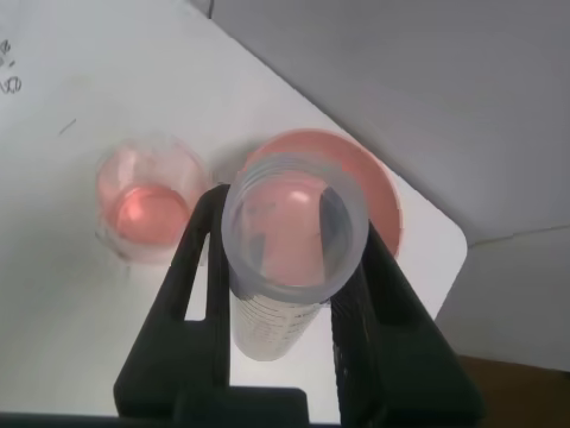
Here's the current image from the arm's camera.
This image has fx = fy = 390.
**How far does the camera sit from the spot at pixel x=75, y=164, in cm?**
About 33.0 cm.

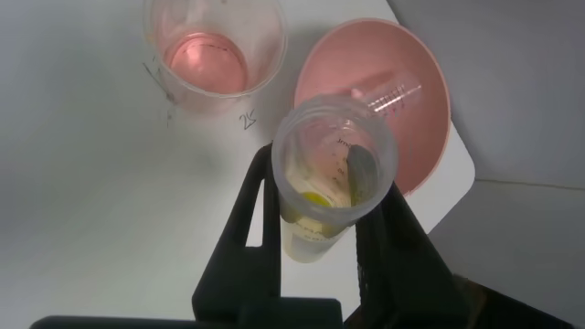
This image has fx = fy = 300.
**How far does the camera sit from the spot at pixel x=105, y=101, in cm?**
About 23.8 cm.

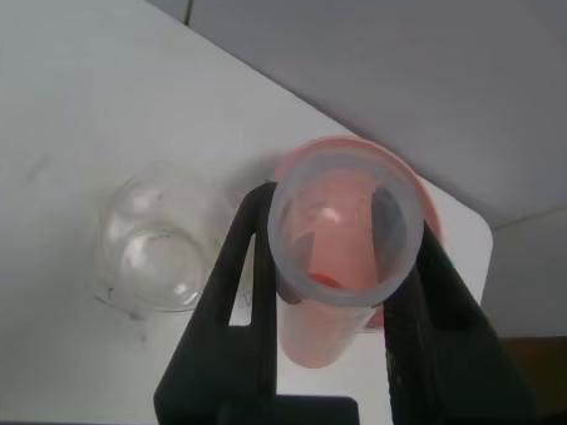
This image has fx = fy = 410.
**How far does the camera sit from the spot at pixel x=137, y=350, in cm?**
About 29.0 cm.

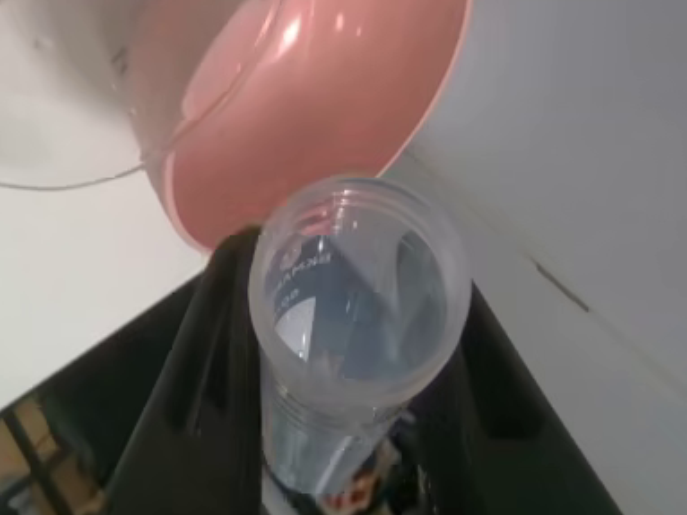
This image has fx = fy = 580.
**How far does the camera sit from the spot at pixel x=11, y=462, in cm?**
About 128.1 cm.

